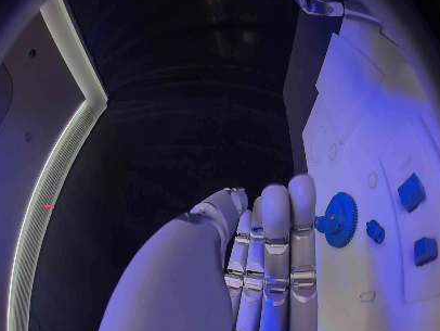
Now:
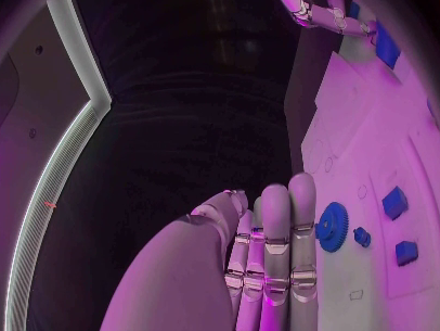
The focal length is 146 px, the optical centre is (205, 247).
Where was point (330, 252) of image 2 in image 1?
[337, 248]
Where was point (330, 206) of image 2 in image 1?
[336, 197]
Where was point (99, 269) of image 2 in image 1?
[98, 270]
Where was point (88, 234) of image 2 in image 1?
[86, 236]
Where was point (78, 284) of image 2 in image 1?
[78, 286]
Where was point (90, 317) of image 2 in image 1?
[91, 319]
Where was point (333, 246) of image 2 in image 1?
[341, 242]
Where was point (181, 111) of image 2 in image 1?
[177, 105]
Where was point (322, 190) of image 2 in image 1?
[327, 180]
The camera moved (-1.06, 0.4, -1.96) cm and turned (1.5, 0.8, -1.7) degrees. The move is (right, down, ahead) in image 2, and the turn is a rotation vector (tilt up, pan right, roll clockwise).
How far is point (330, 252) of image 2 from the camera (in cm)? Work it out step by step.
Match in image 1: (337, 248)
Lens distortion: too large to triangulate
Depth by eye ≈ 17.7 cm
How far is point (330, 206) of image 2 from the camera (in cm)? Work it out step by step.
Match in image 1: (336, 197)
Lens distortion: too large to triangulate
Depth by eye ≈ 17.2 cm
